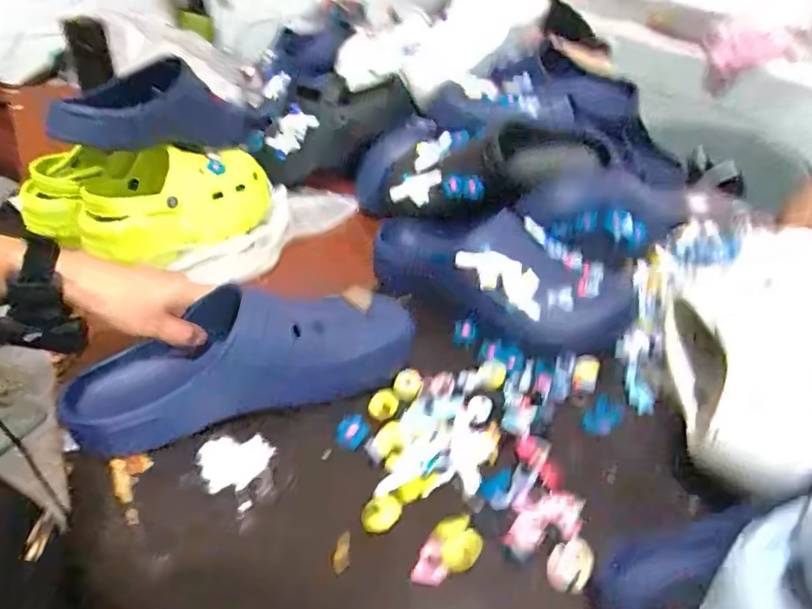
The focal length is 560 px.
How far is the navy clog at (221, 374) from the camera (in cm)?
50.3
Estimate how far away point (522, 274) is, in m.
0.568
